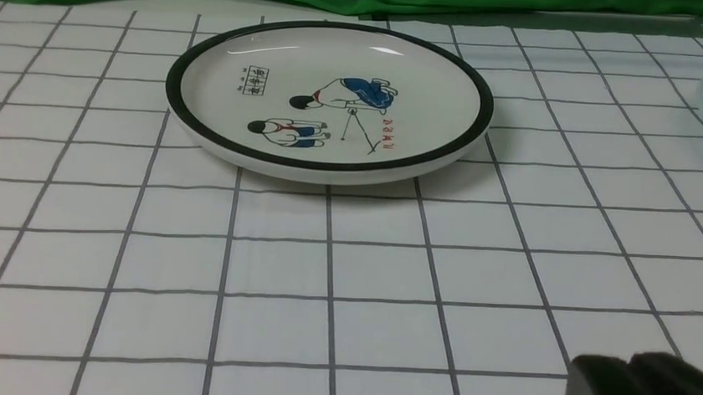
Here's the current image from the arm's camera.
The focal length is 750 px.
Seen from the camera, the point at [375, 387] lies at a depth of 29.0 centimetres.
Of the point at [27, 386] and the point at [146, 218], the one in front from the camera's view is the point at [27, 386].
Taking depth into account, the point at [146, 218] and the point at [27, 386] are 10.9 centimetres apart.
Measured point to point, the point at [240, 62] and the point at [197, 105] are 6.3 centimetres apart.
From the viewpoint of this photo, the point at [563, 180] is 42.3 centimetres away.
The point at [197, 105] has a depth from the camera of 43.5 centimetres.
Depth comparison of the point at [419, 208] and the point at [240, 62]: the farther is the point at [240, 62].
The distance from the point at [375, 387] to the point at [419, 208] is 12.3 centimetres.
